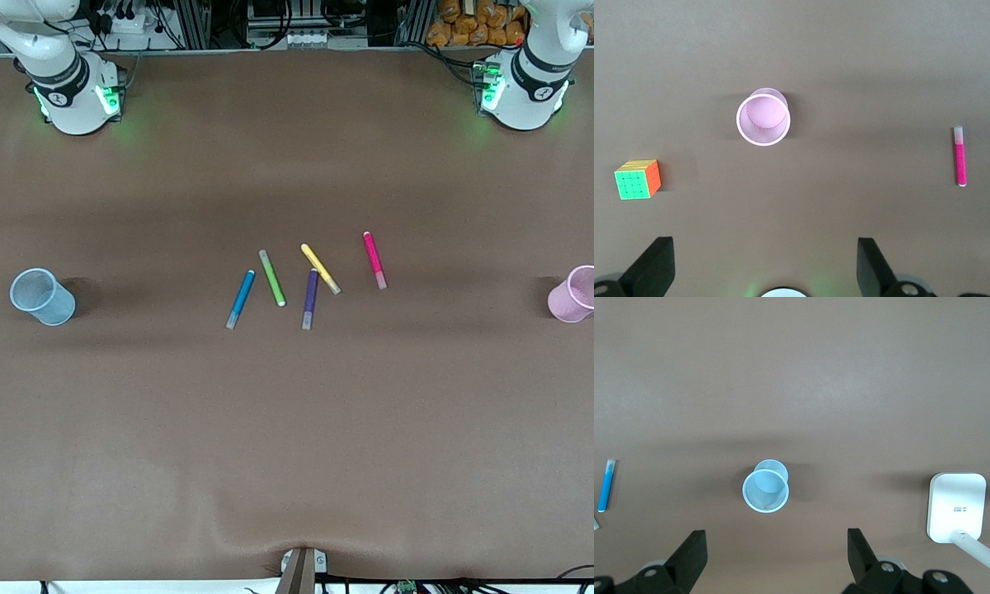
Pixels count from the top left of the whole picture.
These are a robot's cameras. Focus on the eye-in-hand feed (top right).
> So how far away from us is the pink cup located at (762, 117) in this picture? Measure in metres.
0.603 metres.
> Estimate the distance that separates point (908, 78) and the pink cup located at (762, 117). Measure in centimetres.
28.9 centimetres.
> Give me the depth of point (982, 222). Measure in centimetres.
70.2 centimetres.
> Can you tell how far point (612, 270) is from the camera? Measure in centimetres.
72.8 centimetres.
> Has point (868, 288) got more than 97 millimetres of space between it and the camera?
Yes.
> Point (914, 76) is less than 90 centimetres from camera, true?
Yes.
